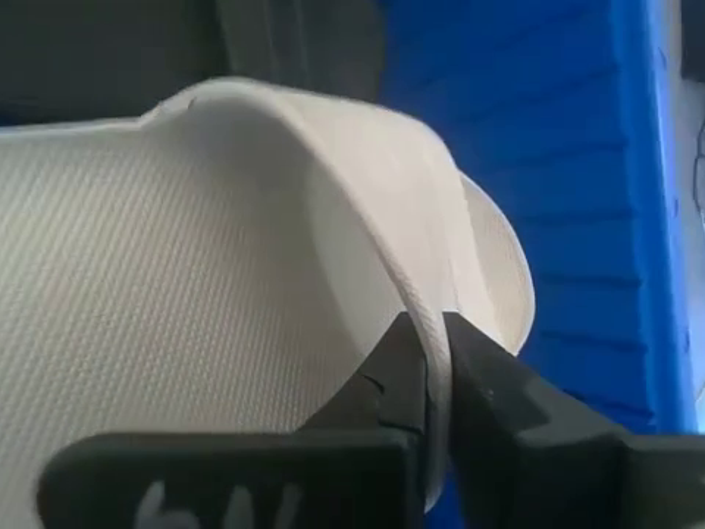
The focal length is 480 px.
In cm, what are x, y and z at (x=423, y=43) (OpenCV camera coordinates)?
(4.5, -13.8, 29.2)

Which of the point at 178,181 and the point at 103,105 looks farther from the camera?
the point at 103,105

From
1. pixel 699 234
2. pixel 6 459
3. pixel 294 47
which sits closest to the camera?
pixel 6 459

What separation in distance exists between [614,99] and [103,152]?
20.1 centimetres

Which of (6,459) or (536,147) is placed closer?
(6,459)

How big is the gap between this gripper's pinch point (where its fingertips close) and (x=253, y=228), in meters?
0.07

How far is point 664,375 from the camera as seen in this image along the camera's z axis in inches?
8.20

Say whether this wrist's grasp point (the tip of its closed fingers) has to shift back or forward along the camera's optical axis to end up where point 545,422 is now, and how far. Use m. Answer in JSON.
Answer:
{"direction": "back", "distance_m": 0.049}

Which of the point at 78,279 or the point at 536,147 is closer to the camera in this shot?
the point at 78,279

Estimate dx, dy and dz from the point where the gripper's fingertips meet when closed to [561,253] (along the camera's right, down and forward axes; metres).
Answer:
(0.089, -0.023, 0.122)

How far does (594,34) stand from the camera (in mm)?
202

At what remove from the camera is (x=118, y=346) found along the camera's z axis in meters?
0.14

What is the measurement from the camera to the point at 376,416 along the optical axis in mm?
60

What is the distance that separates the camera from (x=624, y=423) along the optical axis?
22.6 centimetres

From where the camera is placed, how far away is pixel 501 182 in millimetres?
255

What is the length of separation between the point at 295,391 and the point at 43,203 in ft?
0.30

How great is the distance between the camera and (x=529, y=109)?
234 millimetres

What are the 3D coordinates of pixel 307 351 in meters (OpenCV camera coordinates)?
(-0.013, 0.027, 0.147)

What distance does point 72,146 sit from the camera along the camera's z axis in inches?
5.55

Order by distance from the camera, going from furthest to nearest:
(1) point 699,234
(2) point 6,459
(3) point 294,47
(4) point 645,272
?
(1) point 699,234 → (3) point 294,47 → (4) point 645,272 → (2) point 6,459

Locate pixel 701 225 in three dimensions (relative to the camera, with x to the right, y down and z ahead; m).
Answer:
(1.703, -0.190, 2.213)

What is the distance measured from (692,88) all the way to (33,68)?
8.954ft

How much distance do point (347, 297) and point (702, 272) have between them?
2.71m

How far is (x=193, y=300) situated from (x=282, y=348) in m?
0.03

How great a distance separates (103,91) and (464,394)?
0.25m

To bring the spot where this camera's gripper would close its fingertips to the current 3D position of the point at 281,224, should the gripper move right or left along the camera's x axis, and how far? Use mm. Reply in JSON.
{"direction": "left", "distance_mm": 37}

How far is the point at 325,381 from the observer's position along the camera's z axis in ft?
0.48
